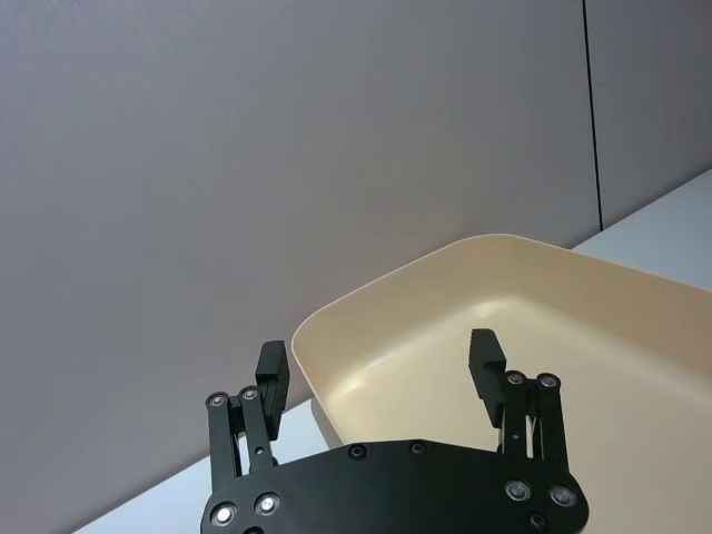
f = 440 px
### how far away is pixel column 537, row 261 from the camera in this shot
407 millimeters, roughly.

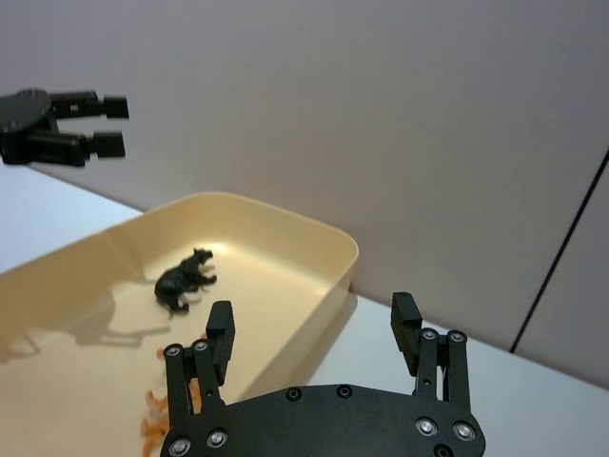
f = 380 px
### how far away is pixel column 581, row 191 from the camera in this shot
335 millimeters, roughly.

